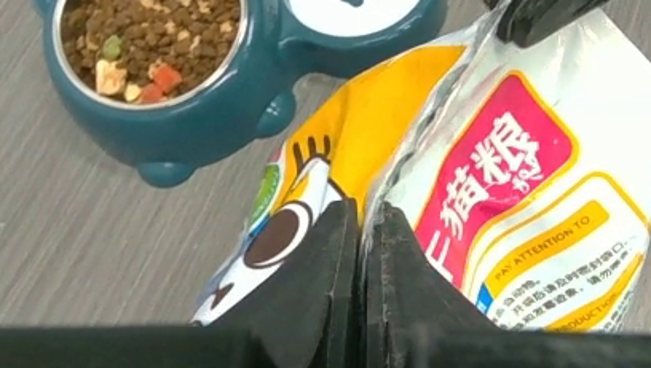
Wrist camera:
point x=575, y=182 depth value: 17.6 cm
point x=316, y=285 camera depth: 9.9 cm
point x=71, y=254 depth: 44.6 cm
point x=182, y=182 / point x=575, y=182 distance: 31.4 cm
